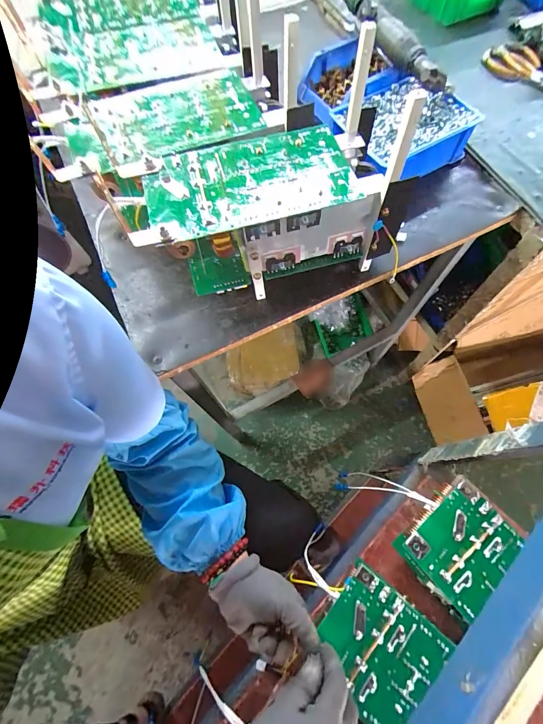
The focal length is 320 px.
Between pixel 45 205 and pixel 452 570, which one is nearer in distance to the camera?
pixel 452 570

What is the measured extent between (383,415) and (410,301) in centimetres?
44.9

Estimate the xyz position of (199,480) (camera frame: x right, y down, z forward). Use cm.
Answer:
(-8.9, 15.0, 41.4)

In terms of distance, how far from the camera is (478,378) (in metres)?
1.176

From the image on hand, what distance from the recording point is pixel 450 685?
18.0cm

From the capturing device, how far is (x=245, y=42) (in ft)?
1.452

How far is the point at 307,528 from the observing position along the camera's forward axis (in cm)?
46.8

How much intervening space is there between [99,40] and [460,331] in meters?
0.827

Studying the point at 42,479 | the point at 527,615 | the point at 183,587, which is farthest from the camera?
the point at 183,587

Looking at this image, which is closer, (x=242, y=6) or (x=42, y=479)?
(x=42, y=479)

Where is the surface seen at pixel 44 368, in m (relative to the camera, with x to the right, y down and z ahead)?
(-0.143, 0.005, 0.216)

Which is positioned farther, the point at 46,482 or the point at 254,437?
the point at 254,437

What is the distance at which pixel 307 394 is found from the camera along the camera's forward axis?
0.976 meters

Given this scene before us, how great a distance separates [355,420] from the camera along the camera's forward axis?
3.670 feet

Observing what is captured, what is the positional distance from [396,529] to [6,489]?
20.51 inches

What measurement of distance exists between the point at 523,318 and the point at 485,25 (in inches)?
29.54

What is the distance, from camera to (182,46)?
0.458 metres

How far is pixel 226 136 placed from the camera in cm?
38.1

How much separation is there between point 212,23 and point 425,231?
438 mm

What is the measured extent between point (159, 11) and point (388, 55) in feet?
1.196

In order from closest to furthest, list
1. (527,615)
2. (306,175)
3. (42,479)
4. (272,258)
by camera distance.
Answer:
(527,615) < (42,479) < (306,175) < (272,258)

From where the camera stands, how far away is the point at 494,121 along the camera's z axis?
56.3 centimetres

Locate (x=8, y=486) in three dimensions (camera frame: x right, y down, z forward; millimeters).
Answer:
(-177, 85, 230)
